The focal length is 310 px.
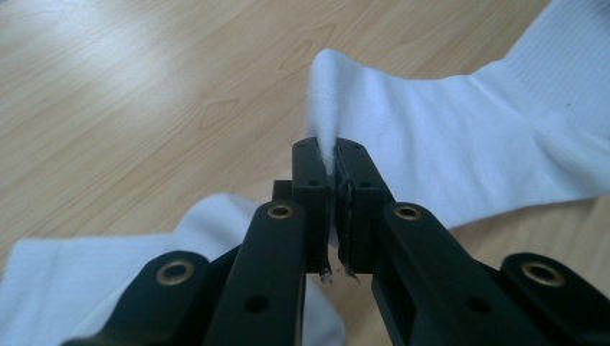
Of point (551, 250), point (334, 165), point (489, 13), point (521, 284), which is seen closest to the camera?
point (521, 284)

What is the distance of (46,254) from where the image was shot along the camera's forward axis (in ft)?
0.512

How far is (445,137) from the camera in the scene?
0.561 ft

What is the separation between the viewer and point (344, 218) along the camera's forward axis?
0.295 feet

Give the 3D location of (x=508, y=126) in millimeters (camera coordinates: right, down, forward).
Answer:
(118, -27, 179)

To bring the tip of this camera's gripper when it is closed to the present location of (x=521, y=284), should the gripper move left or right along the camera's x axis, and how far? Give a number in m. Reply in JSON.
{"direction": "right", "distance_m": 0.035}

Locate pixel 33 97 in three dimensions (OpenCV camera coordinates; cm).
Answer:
(-17.9, -5.0, 20.4)

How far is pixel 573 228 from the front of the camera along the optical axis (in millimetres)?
163

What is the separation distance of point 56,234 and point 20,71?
0.439ft

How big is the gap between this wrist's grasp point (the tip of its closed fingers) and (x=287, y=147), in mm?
80

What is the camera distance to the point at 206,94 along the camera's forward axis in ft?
0.672

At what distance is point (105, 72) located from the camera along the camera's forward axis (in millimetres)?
214

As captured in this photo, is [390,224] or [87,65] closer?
[390,224]

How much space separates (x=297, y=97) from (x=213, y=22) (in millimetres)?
99

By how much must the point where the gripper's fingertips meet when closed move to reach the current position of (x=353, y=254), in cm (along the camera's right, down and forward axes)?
(0.8, 2.7, -2.2)

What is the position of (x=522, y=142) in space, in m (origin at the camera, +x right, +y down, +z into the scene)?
(0.122, -0.018, 0.174)

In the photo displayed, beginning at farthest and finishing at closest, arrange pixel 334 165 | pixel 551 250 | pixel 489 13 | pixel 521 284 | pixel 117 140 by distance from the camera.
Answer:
pixel 489 13 > pixel 117 140 > pixel 551 250 > pixel 334 165 > pixel 521 284

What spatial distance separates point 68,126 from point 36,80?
2.05 inches

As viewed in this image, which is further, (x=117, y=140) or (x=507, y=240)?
(x=117, y=140)

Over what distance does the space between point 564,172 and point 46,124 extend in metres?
0.304

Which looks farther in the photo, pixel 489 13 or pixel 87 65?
pixel 489 13

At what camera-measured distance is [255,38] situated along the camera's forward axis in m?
0.230

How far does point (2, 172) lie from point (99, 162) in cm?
5.4

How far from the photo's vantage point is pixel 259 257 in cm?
6.2

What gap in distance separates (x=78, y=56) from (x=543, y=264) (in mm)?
283

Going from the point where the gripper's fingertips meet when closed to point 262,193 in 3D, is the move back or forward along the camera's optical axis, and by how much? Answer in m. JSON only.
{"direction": "forward", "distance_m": 0.064}

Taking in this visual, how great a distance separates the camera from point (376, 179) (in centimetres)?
8.6
